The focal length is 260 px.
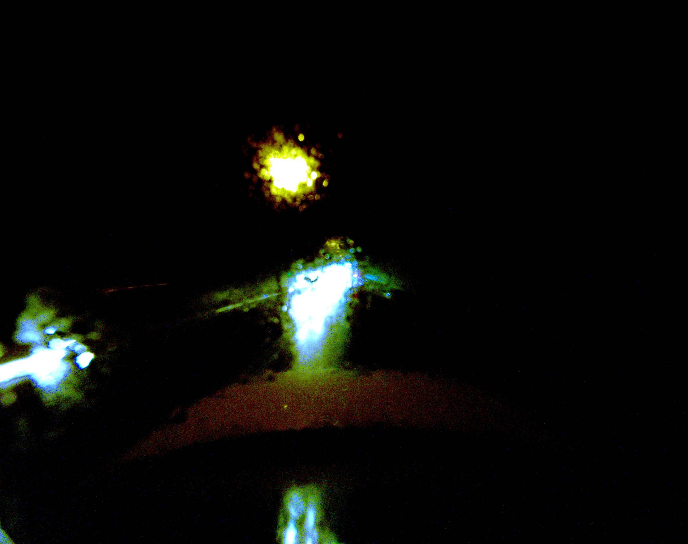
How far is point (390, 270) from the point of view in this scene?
24.6 m

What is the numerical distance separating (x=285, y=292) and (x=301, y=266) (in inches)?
109

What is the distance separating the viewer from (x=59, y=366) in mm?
2448

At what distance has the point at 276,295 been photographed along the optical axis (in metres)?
17.5

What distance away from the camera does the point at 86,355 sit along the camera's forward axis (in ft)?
8.50

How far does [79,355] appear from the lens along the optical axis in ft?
8.53

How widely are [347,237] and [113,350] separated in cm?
2517

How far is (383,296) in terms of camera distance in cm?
1590

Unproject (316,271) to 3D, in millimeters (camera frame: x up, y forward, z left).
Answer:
(-120, 21654, 2726)

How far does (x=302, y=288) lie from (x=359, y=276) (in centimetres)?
1917

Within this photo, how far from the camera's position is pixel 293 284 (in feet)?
69.9

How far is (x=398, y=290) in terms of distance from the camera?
59.8 ft

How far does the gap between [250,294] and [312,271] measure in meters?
6.10

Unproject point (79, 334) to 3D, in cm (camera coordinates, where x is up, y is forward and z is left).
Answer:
(-66, 267, 279)

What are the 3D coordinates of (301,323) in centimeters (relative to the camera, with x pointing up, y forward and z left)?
(-155, 765, 142)

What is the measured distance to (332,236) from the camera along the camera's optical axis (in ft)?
81.2

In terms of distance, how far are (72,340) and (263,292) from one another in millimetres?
16671
